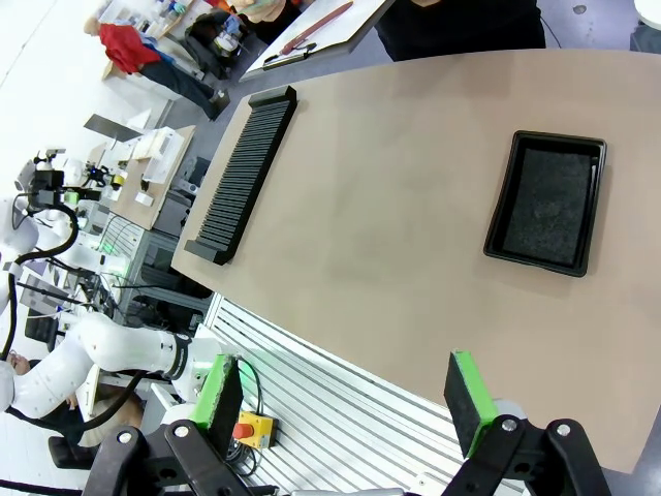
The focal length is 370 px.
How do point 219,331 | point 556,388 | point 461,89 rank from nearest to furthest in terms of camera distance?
point 556,388
point 461,89
point 219,331

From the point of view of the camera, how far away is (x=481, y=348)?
1.463 feet

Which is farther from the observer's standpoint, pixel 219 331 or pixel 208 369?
pixel 219 331

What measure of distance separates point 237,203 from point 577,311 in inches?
30.01

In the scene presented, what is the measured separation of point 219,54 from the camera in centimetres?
372.6

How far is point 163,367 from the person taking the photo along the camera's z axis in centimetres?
88.2

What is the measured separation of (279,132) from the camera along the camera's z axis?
888 millimetres

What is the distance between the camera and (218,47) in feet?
11.964

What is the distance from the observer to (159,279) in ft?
7.146

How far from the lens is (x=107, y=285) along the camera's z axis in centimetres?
175.0

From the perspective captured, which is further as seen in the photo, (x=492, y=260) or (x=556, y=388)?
(x=492, y=260)

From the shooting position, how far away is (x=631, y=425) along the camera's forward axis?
0.948 feet

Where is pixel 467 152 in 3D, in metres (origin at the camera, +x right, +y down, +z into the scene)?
(0.214, -0.162, 0.547)

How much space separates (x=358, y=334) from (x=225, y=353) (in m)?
0.570

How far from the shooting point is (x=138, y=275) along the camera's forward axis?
6.033 feet

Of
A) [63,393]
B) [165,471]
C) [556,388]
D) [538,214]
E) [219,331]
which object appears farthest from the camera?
[219,331]

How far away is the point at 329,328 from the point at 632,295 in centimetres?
46.3

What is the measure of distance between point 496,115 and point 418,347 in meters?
0.384

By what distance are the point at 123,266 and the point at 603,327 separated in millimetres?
2049

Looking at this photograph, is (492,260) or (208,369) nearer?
(492,260)

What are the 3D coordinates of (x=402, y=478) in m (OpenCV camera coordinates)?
(0.129, 0.411, 0.588)

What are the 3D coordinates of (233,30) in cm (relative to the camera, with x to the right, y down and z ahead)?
(-111.7, -256.1, 361.2)

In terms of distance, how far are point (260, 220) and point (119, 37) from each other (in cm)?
300.6
